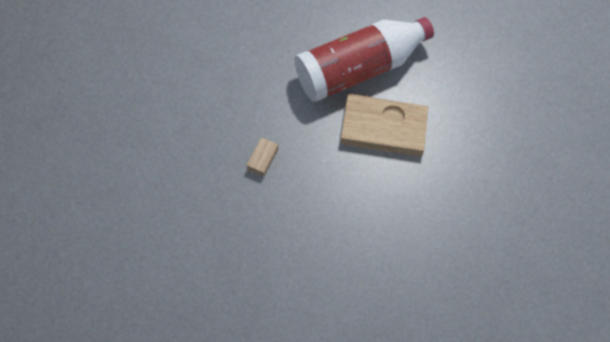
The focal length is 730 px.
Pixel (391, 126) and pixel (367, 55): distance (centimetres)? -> 9
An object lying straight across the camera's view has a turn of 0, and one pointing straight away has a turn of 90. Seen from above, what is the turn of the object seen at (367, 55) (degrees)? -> 26
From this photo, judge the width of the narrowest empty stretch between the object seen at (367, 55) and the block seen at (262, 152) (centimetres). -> 7
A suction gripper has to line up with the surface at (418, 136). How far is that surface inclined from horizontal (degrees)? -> 0
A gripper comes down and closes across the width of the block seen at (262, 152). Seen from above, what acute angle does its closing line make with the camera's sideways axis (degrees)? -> 22
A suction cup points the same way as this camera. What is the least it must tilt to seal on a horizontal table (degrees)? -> 24
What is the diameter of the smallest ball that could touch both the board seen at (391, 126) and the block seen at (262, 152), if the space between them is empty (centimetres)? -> 8
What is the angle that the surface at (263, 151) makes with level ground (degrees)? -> 0
